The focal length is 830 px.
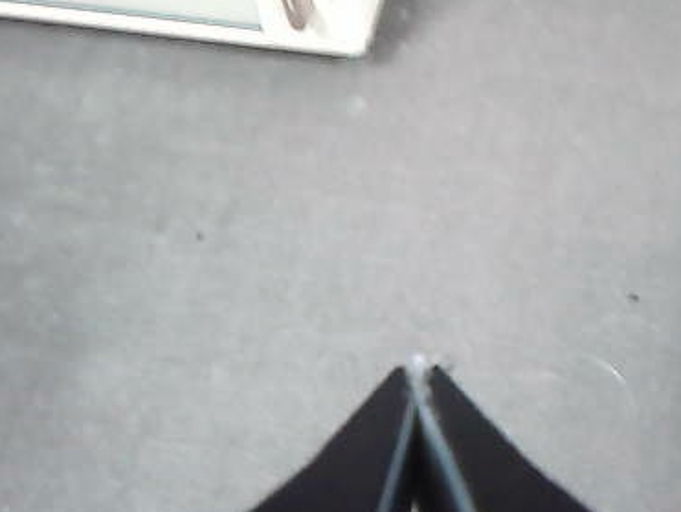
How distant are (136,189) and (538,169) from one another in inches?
9.46

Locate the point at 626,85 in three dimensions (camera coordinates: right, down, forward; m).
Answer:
(0.180, -0.108, 0.504)

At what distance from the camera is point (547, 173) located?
481 millimetres

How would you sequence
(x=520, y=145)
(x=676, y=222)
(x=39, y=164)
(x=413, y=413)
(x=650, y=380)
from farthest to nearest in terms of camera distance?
(x=39, y=164), (x=520, y=145), (x=676, y=222), (x=650, y=380), (x=413, y=413)

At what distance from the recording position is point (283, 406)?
0.432m

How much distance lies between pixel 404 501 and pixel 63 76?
511 millimetres

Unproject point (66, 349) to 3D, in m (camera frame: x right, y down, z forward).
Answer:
(-0.145, 0.050, 0.462)

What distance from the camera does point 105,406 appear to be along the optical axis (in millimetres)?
444

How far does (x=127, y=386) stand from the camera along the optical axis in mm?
447

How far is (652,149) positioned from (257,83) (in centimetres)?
25.1

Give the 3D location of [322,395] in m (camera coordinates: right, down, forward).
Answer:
(-0.009, 0.072, 0.432)

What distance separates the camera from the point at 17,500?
42.5cm

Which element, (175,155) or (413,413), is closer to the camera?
(413,413)

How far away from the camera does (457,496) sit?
89 mm

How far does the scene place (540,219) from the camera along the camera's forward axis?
46.6cm

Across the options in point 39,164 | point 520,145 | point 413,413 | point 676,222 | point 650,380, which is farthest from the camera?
point 39,164

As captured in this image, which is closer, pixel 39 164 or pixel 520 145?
pixel 520 145

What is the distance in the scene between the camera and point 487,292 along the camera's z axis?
44.9 cm

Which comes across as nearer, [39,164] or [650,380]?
[650,380]

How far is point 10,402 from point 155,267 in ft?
0.328

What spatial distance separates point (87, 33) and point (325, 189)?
0.212 meters

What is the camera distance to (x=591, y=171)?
0.477 m

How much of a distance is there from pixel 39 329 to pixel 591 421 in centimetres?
29.7
